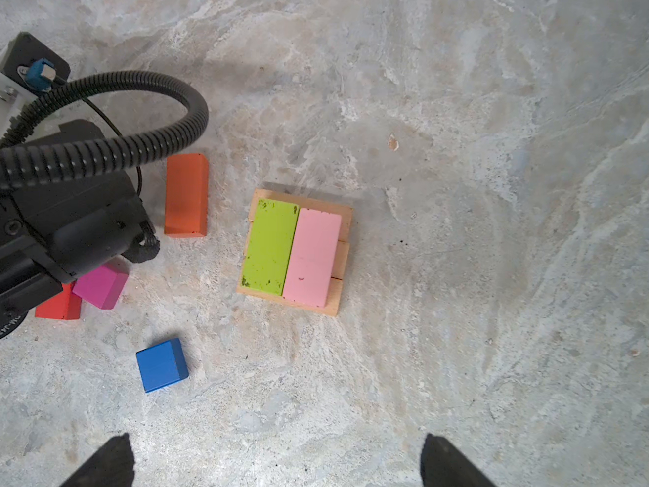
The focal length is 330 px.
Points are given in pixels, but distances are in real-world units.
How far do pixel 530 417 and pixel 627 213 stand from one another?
0.471 feet

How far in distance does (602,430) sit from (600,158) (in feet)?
0.554

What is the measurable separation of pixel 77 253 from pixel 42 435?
0.193 meters

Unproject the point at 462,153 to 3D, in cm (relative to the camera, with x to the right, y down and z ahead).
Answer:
(9.8, -6.0, 26.8)

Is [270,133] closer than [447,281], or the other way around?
[447,281]

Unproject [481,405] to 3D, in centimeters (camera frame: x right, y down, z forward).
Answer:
(10.4, 10.3, 23.7)

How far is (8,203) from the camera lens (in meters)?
0.126

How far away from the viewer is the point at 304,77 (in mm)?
281

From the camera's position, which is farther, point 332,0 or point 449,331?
point 332,0

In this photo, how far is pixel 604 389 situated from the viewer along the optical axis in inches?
9.43

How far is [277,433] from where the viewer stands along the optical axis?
23.3 centimetres

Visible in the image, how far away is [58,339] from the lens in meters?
0.244

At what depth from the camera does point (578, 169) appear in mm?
265

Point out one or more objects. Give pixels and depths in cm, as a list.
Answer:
- desk (537,357): 24.3 cm
- wood block tower (294,254): 22.6 cm

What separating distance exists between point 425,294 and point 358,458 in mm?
117

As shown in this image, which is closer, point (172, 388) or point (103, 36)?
point (172, 388)

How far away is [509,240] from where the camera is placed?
0.841 ft

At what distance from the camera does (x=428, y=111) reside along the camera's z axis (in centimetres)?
27.4
